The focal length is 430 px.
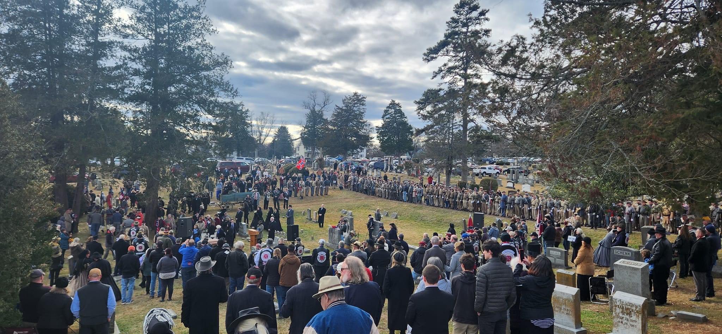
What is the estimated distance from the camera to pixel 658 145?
10.1 metres

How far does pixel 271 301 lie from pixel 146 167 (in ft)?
75.2

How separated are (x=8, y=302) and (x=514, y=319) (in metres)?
8.90

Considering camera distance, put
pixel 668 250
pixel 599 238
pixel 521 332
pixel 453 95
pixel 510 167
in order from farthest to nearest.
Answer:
pixel 510 167 → pixel 453 95 → pixel 599 238 → pixel 668 250 → pixel 521 332

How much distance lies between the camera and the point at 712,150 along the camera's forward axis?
9.55 m

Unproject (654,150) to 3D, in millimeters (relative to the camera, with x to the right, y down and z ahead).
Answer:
(6840, -382, 10016)

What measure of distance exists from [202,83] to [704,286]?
27037mm

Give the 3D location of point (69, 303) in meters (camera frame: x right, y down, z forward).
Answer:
(-4.85, 2.28, 7.17)

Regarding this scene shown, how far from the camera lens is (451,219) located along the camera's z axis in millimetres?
28469

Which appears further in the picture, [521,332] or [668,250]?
[668,250]

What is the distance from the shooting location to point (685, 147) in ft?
32.1

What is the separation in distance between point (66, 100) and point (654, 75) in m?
25.8

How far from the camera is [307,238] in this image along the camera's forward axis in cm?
2422

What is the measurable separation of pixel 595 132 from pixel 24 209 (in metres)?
13.2

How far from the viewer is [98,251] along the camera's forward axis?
44.6 feet

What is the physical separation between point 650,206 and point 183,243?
2196 centimetres

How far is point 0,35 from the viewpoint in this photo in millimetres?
22172

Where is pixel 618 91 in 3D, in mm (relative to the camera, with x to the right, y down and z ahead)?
(5753, -1687, 9586)

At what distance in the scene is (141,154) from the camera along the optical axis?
1029 inches

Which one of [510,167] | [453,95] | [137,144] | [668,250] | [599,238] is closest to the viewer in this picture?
[668,250]

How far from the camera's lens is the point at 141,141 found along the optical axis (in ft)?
86.4

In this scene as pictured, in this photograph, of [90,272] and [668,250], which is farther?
[668,250]

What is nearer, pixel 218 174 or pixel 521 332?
pixel 521 332
